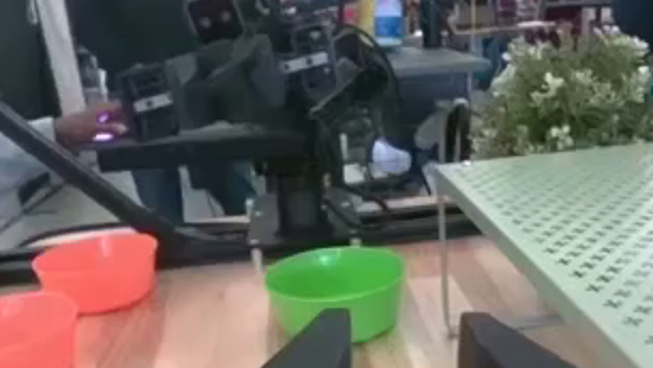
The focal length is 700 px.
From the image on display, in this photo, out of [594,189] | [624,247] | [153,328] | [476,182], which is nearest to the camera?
[624,247]

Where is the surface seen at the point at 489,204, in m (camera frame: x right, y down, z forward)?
(0.096, 0.012, 0.408)

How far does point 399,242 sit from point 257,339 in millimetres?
254

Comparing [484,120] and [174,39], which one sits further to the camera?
[174,39]

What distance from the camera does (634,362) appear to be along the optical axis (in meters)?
0.221

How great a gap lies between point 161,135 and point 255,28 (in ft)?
0.400

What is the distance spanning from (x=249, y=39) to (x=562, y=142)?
0.865 feet

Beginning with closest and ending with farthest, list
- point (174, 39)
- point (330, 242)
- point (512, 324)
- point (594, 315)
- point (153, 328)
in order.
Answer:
point (594, 315) < point (512, 324) < point (153, 328) < point (330, 242) < point (174, 39)

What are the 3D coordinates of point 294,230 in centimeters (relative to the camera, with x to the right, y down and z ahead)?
(-3.5, 5.1, 76.3)

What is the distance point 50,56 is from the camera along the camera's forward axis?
4.579m

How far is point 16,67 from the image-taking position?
14.181 ft

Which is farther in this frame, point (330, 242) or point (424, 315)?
point (330, 242)

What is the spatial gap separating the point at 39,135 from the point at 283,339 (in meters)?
0.358

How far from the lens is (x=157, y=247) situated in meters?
0.761

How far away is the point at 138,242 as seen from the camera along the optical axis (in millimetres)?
719

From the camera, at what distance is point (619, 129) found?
1.750 feet

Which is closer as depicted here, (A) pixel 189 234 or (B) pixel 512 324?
(B) pixel 512 324

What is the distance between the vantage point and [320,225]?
77.0cm

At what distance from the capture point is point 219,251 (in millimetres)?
768

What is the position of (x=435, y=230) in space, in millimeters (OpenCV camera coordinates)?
(125, 53, 787)

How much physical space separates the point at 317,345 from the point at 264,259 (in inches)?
26.36

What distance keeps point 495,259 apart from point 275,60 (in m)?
0.300

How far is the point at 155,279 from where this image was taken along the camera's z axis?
736 millimetres
